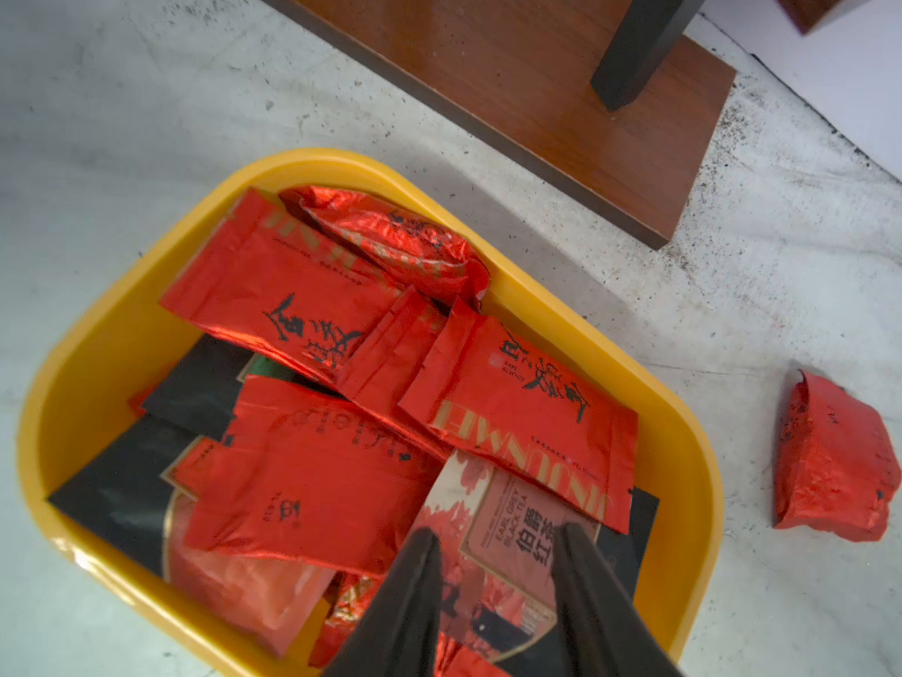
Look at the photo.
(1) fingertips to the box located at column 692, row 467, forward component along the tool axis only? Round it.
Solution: About 7 cm
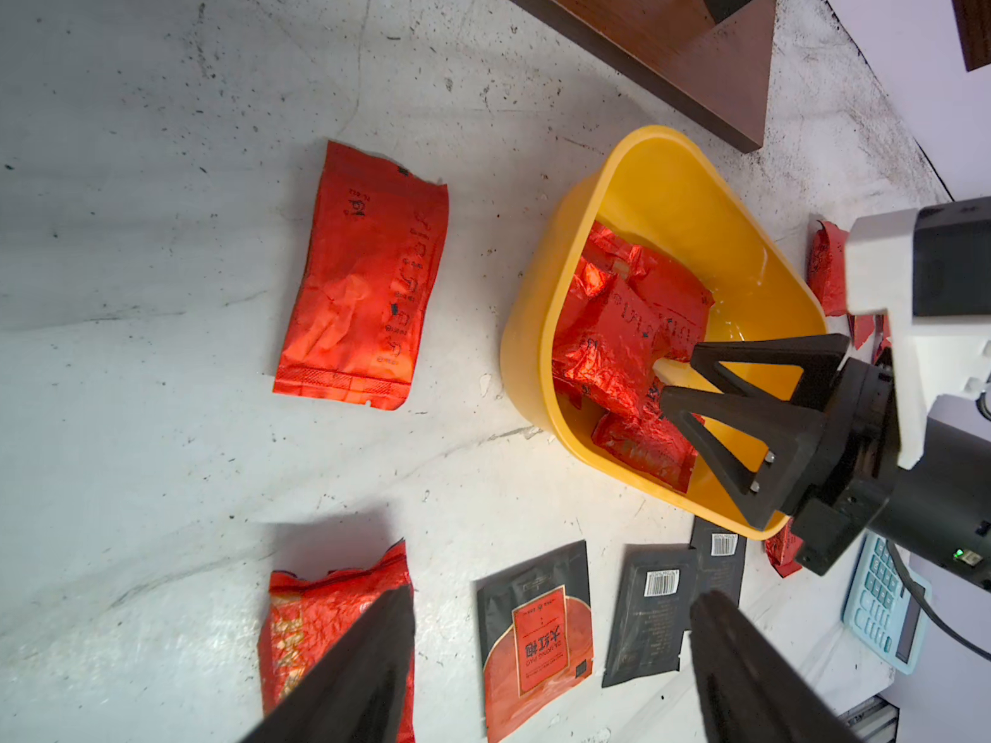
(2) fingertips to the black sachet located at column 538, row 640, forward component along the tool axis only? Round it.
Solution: About 10 cm
